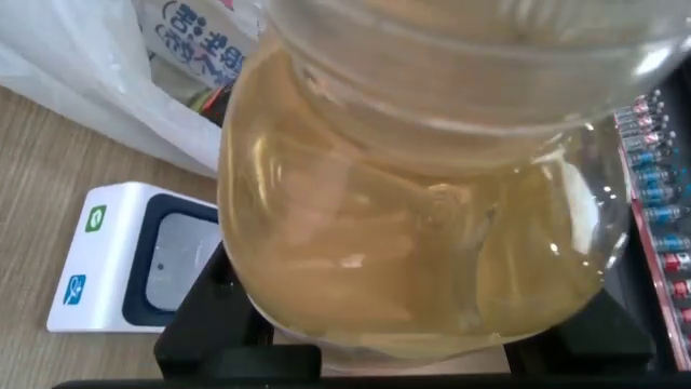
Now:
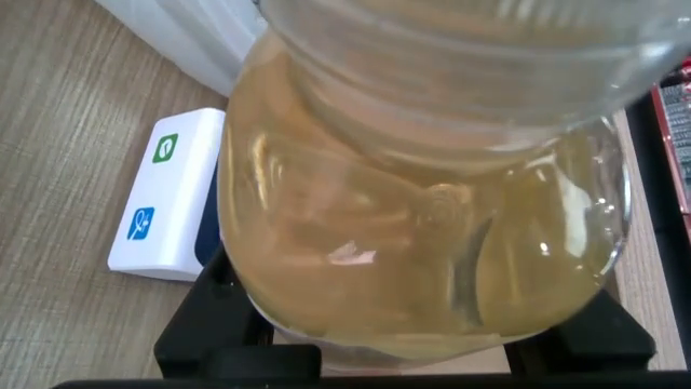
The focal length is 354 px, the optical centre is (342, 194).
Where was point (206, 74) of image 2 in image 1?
[135, 141]
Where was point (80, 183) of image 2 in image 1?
[16, 258]
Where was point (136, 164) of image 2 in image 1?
[70, 234]
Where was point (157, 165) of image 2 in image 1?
[88, 235]
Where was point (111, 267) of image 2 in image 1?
[50, 329]
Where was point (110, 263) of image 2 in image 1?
[49, 326]
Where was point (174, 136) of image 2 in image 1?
[103, 207]
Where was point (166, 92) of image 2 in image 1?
[99, 160]
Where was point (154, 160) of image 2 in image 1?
[87, 229]
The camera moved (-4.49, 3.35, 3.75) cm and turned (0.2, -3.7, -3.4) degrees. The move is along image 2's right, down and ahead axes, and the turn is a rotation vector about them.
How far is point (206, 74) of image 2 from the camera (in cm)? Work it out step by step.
Same point in image 1: (135, 141)
Lens distortion: small
Corrected for the turn = (135, 141) rotated by (-0.2, 3.7, 3.4) degrees = (168, 133)
Parallax in y = 133 − 74 = 59 px
Pixels from centre = 133 − 194 = -61 px
Depth = (focal length × move down − pixels from centre × move ahead) / parallax = (354 × 3.35 − (-61) × 3.75) / 59 = (1185.9 − (-228.75)) / 59 = 1414.65 / 59 = 24.0 cm
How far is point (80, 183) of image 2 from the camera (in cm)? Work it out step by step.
Same point in image 1: (16, 258)
Lens distortion: small
Corrected for the turn = (16, 258) rotated by (-0.2, 3.7, 3.4) degrees = (53, 238)
Parallax in y = 238 − 183 = 55 px
Pixels from centre = 238 − 194 = 44 px
Depth = (focal length × move down − pixels from centre × move ahead) / parallax = (354 × 3.35 − 44 × 3.75) / 55 = (1185.9 − 165) / 55 = 1020.9 / 55 = 18.6 cm
